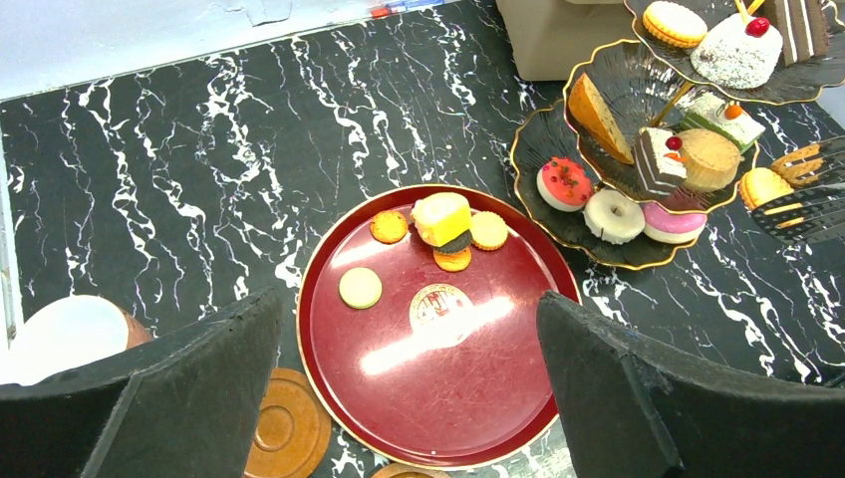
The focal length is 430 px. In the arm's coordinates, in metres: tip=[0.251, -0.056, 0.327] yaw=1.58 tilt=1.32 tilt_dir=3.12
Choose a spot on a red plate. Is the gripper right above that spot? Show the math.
Red plate: pixel (426, 367)
Going straight down, the gripper lands at: (373, 392)
Gap right in the image: about 0.054 m
Gap up in the image: about 0.025 m
Image right, in the arm's axes = (cos(yaw), sin(yaw)) = (cos(1.58), sin(1.58)) = (-0.009, 1.000)
Image up, in the arm's axes = (-sin(yaw), cos(yaw)) = (-1.000, -0.009)
Move = gap right * image right + gap up * image up = 0.054 * (-0.009, 1.000) + 0.025 * (-1.000, -0.009) = (-0.025, 0.054) m
New position = tip + move = (0.251, -0.056) + (-0.025, 0.054) = (0.226, -0.002) m
Length of the move = sqrt((-0.025)^2 + 0.054^2) = 0.060 m
Lined up (within 0.02 m)? 0.060 >= 0.02, so no
